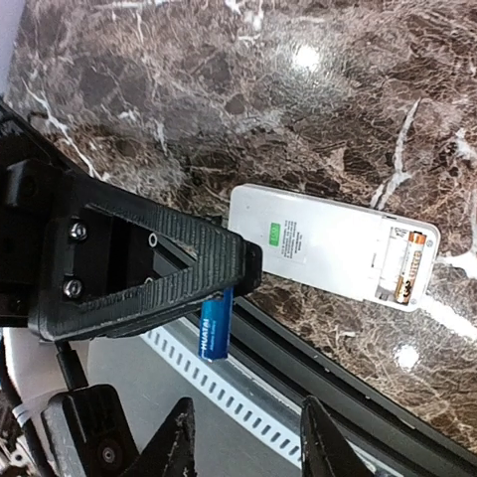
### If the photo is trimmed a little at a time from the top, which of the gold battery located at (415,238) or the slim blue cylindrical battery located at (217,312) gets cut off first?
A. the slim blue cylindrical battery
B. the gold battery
B

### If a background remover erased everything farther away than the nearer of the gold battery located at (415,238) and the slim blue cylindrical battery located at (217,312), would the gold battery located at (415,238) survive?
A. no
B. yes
A

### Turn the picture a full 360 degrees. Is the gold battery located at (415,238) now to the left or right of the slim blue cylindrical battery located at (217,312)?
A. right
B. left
A

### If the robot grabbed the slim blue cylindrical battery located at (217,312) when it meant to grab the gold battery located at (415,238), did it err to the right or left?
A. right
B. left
B

